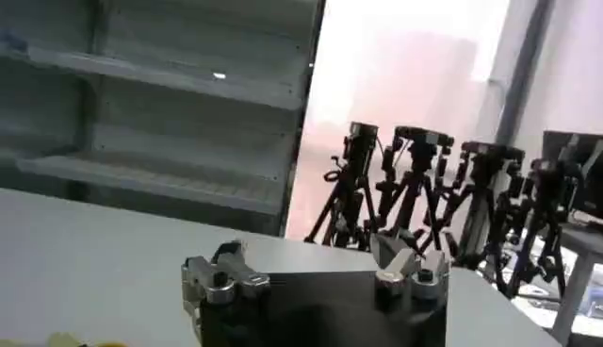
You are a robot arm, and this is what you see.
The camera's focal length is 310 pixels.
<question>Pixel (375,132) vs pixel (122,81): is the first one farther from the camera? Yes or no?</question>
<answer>no</answer>
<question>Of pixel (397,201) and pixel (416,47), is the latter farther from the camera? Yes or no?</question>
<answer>yes</answer>
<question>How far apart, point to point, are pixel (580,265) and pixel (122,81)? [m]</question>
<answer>Around 2.01 m.</answer>
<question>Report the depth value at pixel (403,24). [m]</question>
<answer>Roughly 1.55 m.</answer>
